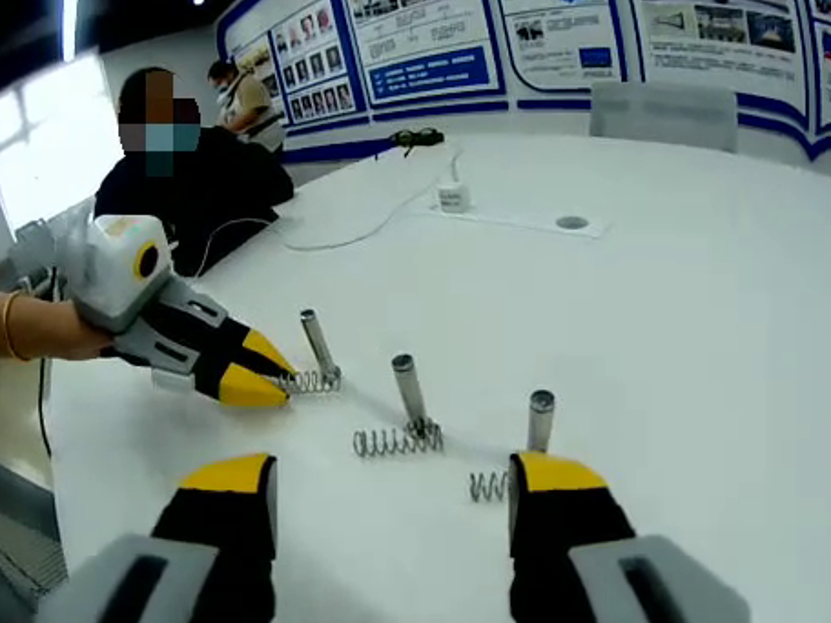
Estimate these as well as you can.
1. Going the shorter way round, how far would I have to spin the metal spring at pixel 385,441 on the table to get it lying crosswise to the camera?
Roughly 3°
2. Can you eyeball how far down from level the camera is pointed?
Roughly 33°
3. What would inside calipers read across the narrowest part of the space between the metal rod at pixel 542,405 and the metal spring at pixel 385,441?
Roughly 55mm
